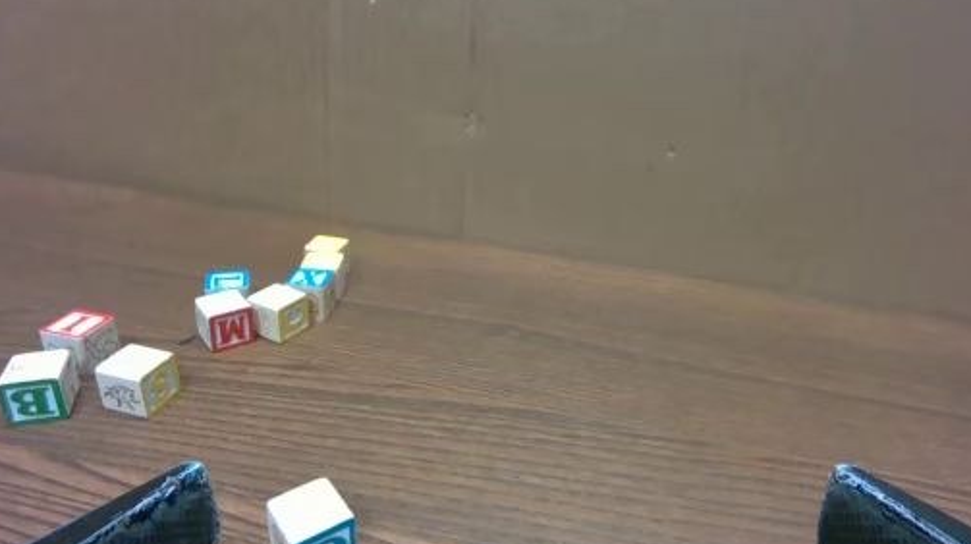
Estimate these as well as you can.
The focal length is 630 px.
For which would a laser rangefinder at the camera measure a longer light flight time: the small cube at x=311, y=521 or the yellow-faced cube at x=280, y=303?
=> The yellow-faced cube.
A point further along the ray from the small cube at x=311, y=521 past the pale block at x=139, y=375 lies on which side of the pale block at x=139, y=375, left or right?
=> Left.
With a gradient filter shading the lower part of the frame, which of the yellow-faced cube at x=280, y=303 or the small cube at x=311, y=521 receives heavier shading?
=> The small cube.
What sign is the yellow-faced cube at x=280, y=303's horizontal offset from centre if rightward counts as positive, negative or positive?
=> Negative.
With focus locked on the small cube at x=311, y=521, does the red-and-white block at x=221, y=309 sit behind the focus or in front of the focus?
=> Behind the focus.
Discarding the one that sits lower in the picture, which of the small cube at x=311, y=521 or the pale block at x=139, y=375 is kept?
=> The pale block.
